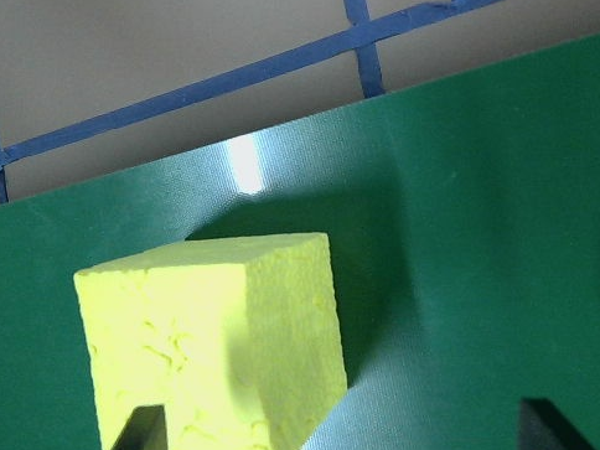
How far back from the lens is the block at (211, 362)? 16.1 cm
